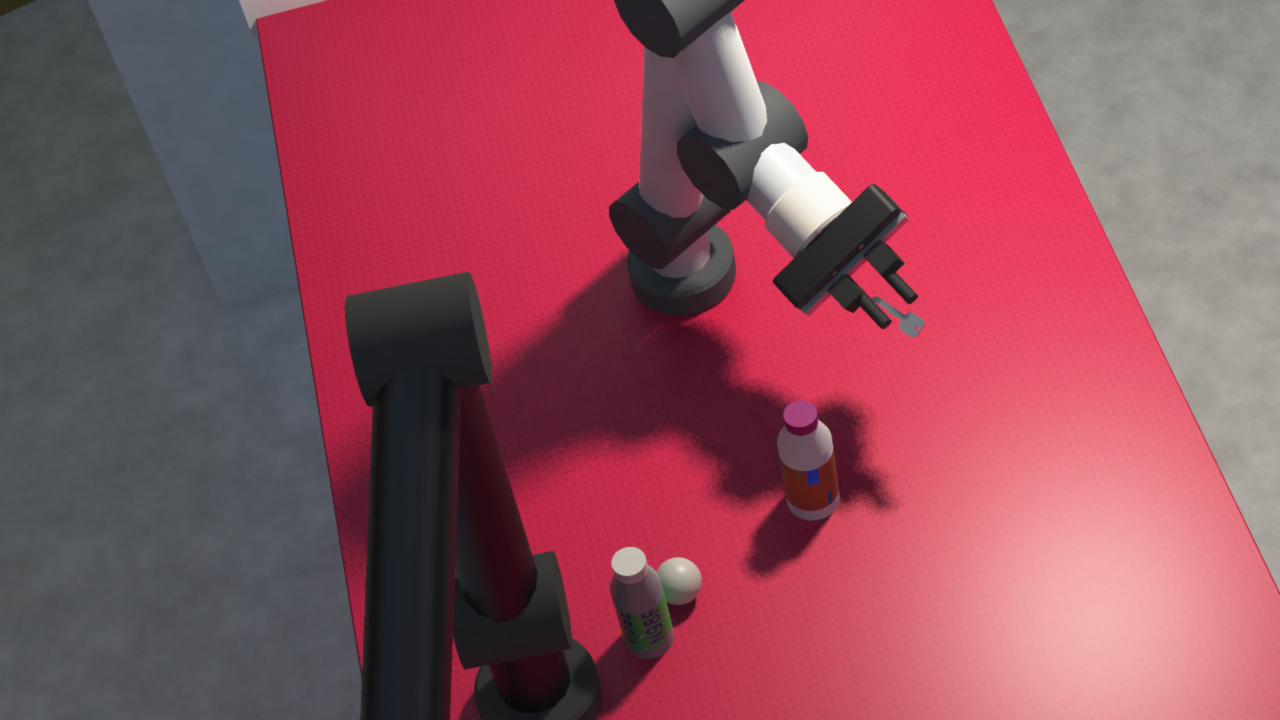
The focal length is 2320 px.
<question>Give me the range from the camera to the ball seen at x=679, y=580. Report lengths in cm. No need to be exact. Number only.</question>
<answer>208</answer>
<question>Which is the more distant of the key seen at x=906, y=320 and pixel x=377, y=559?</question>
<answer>key seen at x=906, y=320</answer>
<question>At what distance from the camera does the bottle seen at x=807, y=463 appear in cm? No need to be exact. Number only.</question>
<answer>208</answer>
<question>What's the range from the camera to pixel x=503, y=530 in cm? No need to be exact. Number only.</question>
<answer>183</answer>
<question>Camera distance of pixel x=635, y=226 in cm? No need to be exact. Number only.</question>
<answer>226</answer>
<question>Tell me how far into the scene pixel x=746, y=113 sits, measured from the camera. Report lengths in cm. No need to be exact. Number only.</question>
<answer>206</answer>
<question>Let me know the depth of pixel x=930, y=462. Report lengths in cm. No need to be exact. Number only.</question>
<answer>217</answer>
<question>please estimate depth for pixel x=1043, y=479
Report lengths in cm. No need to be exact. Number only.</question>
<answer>214</answer>
